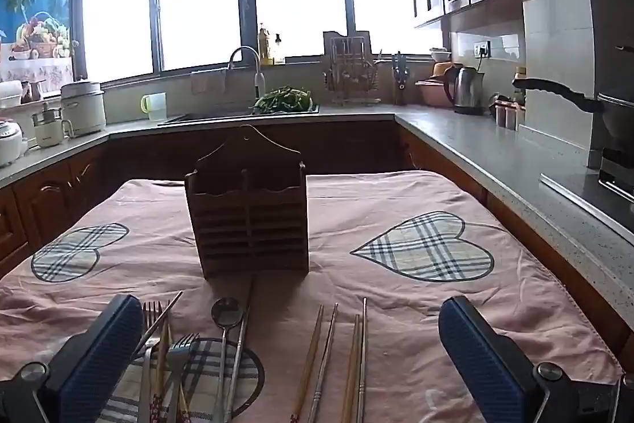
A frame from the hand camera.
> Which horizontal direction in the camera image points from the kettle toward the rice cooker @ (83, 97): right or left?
left
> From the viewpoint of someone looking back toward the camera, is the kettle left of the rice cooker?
yes
